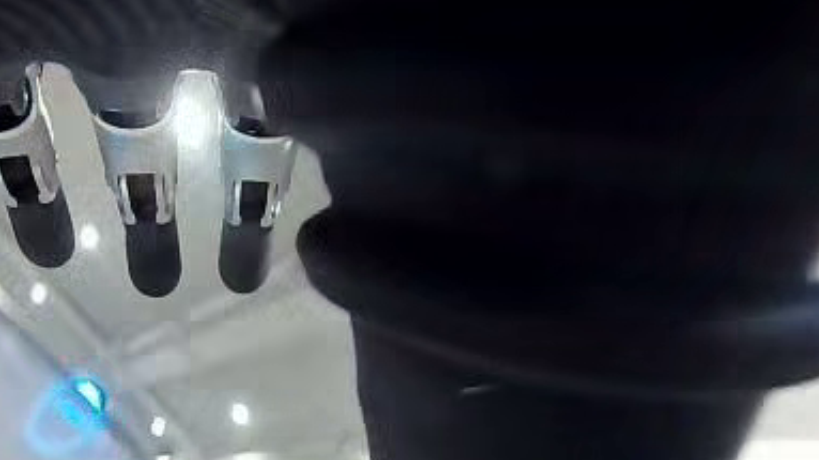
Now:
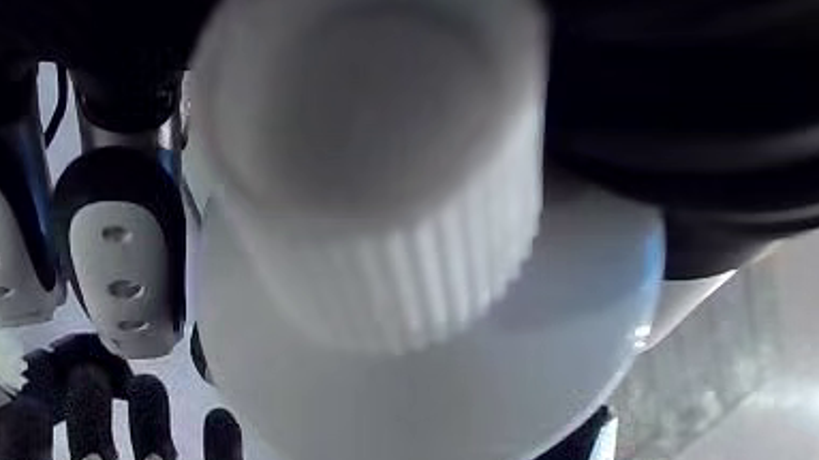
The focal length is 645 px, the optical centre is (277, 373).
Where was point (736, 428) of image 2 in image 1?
hidden
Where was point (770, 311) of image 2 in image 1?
hidden
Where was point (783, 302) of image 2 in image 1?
hidden
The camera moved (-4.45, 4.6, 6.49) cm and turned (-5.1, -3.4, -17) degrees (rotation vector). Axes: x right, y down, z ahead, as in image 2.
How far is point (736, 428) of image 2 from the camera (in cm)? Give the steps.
In image 1: hidden, so can't triangulate
Depth ≈ 78.5 cm
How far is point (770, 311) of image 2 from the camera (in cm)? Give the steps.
In image 1: hidden, so can't triangulate
Depth ≈ 79.3 cm
